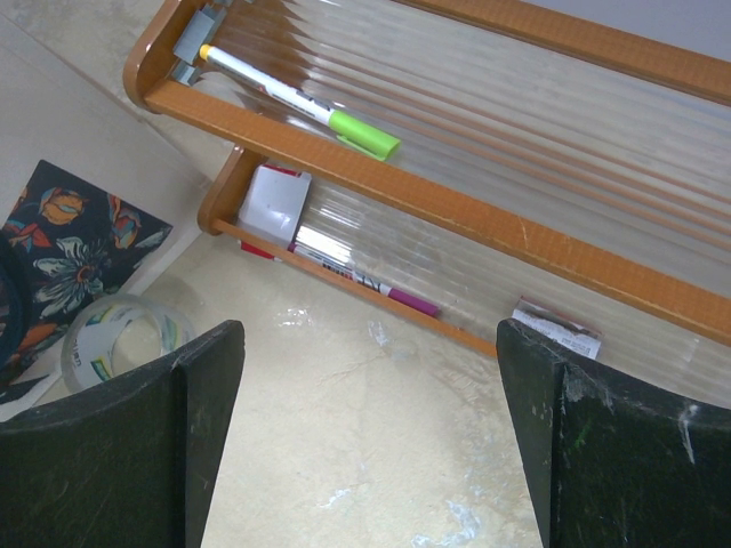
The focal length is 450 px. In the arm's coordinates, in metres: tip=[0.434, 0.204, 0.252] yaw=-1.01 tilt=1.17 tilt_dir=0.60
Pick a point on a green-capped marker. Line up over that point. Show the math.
Green-capped marker: pixel (354, 131)
Going straight down, the gripper lands at: (403, 374)
Error right in the picture ~ -0.016 m
Error up in the picture ~ 0.121 m
Picture right, in the arm's axes = (cos(yaw), sin(yaw)) = (cos(-1.01), sin(-1.01)) = (0.532, -0.847)
Picture up, in the arm's axes = (-sin(yaw), cos(yaw)) = (0.847, 0.532)
Move = error right * picture right + error up * picture up = -0.016 * (0.532, -0.847) + 0.121 * (0.847, 0.532) = (0.094, 0.078) m
Target = tip + move = (0.434, 0.204) + (0.094, 0.078) = (0.528, 0.282) m
Distance to move = sqrt(0.094**2 + 0.078**2) = 0.122 m
Lined up before the move (within 0.02 m)? 0.122 >= 0.02, so no
